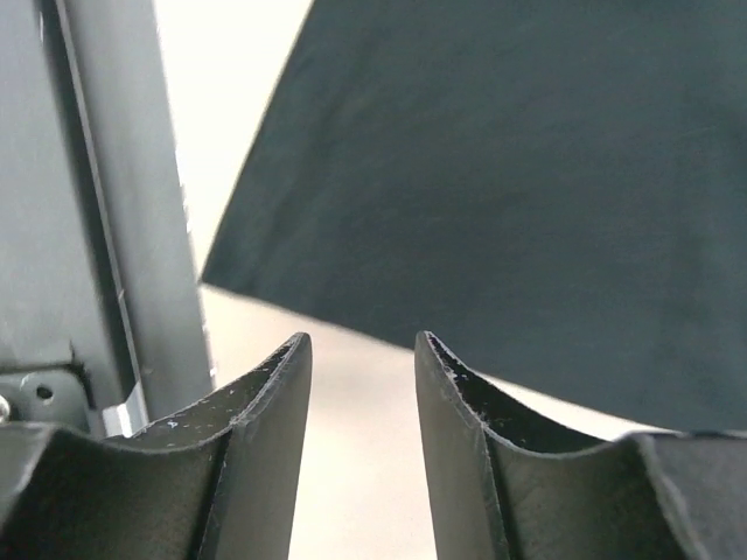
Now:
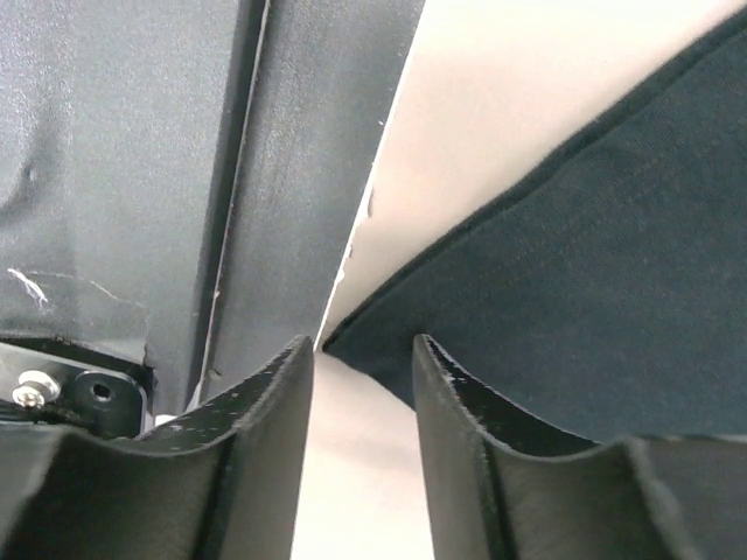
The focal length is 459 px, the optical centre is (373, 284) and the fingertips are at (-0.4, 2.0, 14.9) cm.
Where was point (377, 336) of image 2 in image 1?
[233, 252]
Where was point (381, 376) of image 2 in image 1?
[247, 288]
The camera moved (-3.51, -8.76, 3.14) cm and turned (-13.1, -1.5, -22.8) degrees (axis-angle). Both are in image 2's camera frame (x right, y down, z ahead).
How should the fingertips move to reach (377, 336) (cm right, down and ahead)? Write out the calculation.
Same point in image 1: (233, 252)
Lens distortion: small
With the camera's turn undone = (233, 252) rotated by (13.1, 1.5, 22.8) degrees = (284, 93)
Parallax in y = 93 - 336 = -243 px
Pixels from centre = 93 - 284 = -191 px
Depth = (focal length × move down - pixels from centre × move ahead) / parallax = (459 × (-8.76) - (-191) × 3.14) / (-243) = (-4020.84 - (-599.74)) / (-243) = -3421.1 / (-243) = 14.1 cm
Right of the camera = (x - centre x) × depth / focal length = (377 - 373) × 14.1 / 459 = 0.1 cm
Down from the camera = (y - centre y) × depth / focal length = (336 - 284) × 14.1 / 459 = 1.6 cm
From the fingertips = (right, down, depth) - fingertips = (0.1, 1.6, 14.1) - (-0.4, 2.0, 14.9) = (0.5, -0.4, -0.8) cm
Would the fingertips close on that exact spot? yes
